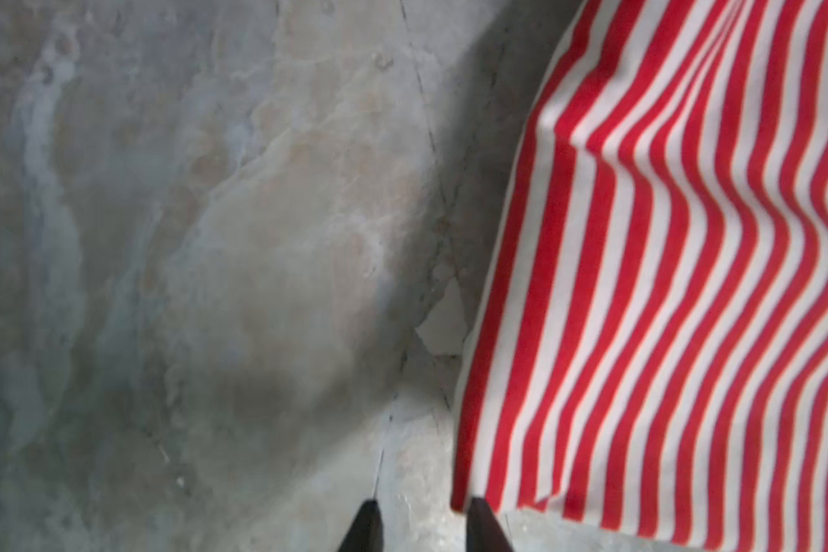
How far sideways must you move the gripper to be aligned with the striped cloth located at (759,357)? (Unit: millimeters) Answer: right 105 mm
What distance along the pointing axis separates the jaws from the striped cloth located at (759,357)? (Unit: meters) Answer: 0.045 m
